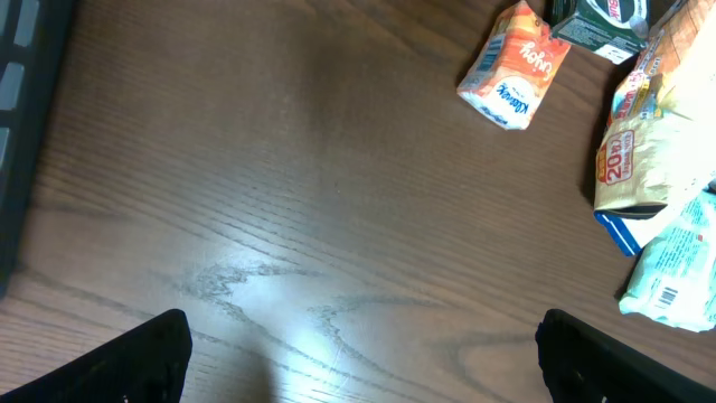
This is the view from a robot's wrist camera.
Would you say the dark green Zam-Buk box located at (602, 26) is left or right of the gripper?
The side of the gripper that the dark green Zam-Buk box located at (602, 26) is on is the right.
up or down, tool frame, gripper line to the dark green Zam-Buk box located at (602, 26), how far
Report lengths in inches.
Aligning the fingers with the dark green Zam-Buk box located at (602, 26), as seen in the wrist camera, takes a vertical move of 2.8 inches up.
is the packet located at (506, 83) left of the jaws
(yes/no)
No
up/down in my cam frame to face the packet located at (506, 83)
Per the wrist feed, pointing the jaws at the packet located at (506, 83) needs a move up.
